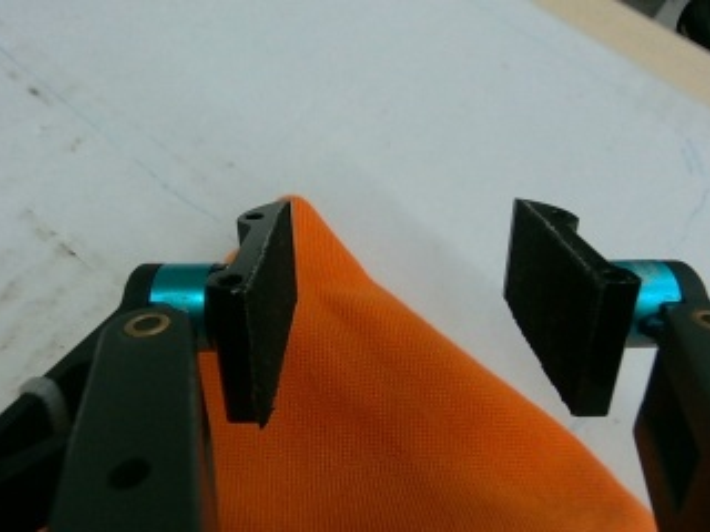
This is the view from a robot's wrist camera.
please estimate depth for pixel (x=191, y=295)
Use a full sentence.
In camera coordinates, pixel (x=191, y=295) has a depth of 80 mm.
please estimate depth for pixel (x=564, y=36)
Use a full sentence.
In camera coordinates, pixel (x=564, y=36) has a depth of 238 mm.
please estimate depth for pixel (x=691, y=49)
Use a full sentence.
In camera coordinates, pixel (x=691, y=49) has a depth of 267 mm.
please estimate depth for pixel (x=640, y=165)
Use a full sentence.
In camera coordinates, pixel (x=640, y=165) has a depth of 203 mm.
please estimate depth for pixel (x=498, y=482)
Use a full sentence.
In camera coordinates, pixel (x=498, y=482) has a depth of 113 mm.
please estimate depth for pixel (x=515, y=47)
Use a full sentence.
In camera coordinates, pixel (x=515, y=47) has a depth of 229 mm.
